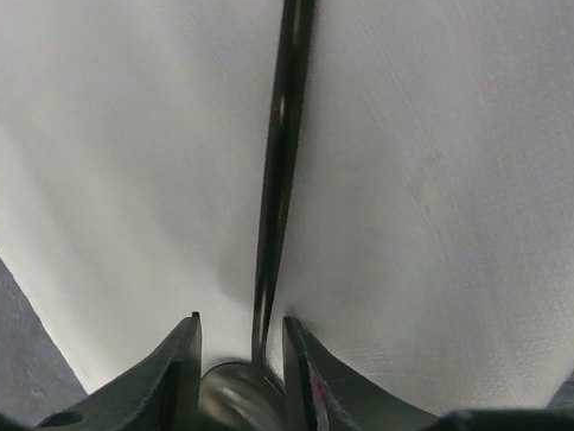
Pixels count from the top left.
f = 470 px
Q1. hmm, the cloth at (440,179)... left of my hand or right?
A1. Right.

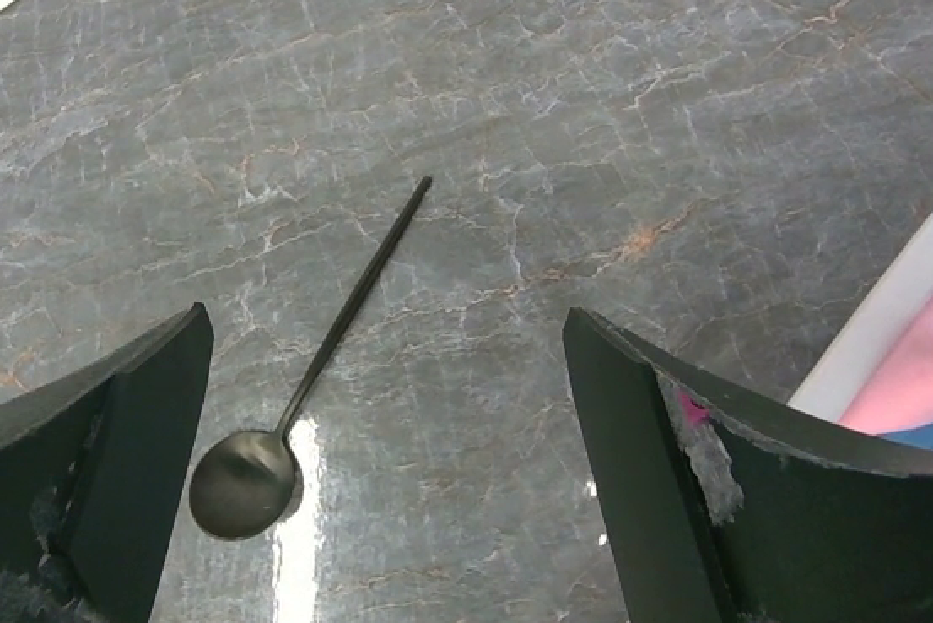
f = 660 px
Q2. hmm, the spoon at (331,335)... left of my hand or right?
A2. Left.

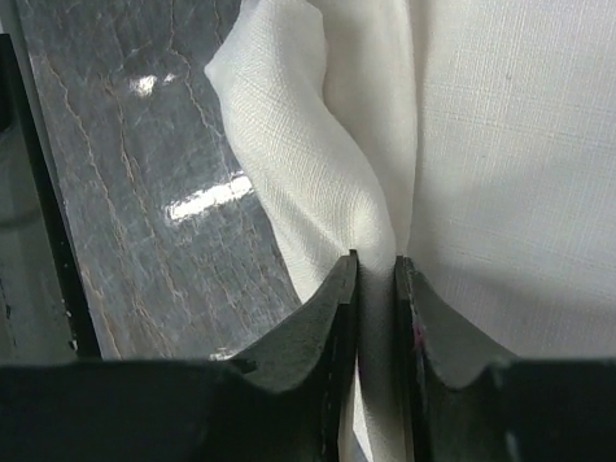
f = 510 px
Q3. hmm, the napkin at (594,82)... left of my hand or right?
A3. Right.

